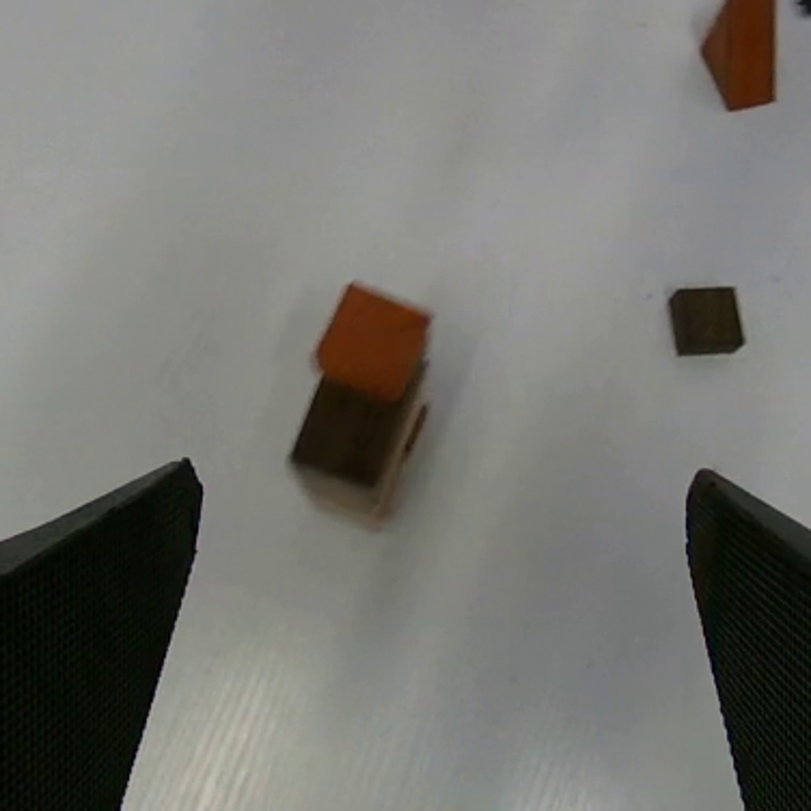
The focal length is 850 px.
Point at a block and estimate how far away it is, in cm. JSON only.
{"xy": [740, 42], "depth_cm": 43.9}
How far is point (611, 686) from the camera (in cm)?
36.2
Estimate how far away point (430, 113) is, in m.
0.437
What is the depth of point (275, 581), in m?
0.360
